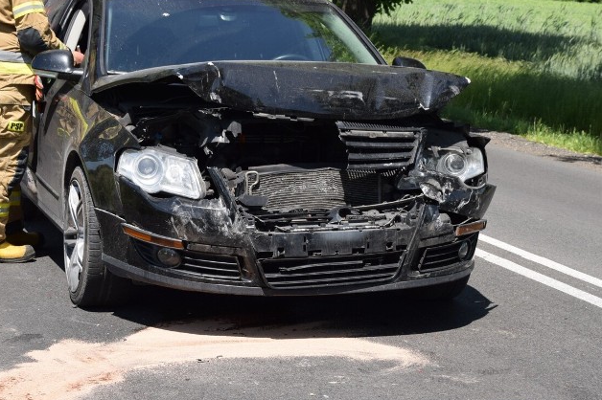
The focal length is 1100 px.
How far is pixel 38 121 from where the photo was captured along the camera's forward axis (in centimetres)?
685

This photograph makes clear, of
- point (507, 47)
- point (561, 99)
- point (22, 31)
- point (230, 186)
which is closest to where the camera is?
point (230, 186)

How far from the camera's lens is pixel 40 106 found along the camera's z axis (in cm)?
682

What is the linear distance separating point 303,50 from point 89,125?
5.21 ft

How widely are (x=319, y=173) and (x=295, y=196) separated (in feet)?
0.66

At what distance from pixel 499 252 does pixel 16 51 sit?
3.46 metres

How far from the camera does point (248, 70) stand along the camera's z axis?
5312 mm

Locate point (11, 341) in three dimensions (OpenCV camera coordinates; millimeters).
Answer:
(-1349, 660, 5115)

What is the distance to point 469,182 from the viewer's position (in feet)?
18.6

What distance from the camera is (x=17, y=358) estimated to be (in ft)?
16.0

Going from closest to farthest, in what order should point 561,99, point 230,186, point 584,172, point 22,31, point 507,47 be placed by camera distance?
point 230,186 < point 22,31 < point 584,172 < point 561,99 < point 507,47

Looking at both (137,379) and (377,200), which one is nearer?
(137,379)

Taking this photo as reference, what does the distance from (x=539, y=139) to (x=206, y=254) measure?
34.7ft

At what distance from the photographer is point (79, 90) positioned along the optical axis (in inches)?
238

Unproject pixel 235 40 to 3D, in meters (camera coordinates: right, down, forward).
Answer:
(-0.39, -0.94, 6.45)

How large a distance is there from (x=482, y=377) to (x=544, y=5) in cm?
6504

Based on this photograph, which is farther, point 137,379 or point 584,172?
point 584,172

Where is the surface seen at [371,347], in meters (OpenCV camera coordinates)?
(0.33, 0.70, 5.22)

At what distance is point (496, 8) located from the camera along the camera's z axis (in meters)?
58.2

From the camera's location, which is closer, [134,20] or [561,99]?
[134,20]

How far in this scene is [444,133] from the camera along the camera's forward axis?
229 inches

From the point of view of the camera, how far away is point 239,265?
16.7ft

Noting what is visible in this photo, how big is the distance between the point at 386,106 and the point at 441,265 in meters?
0.84
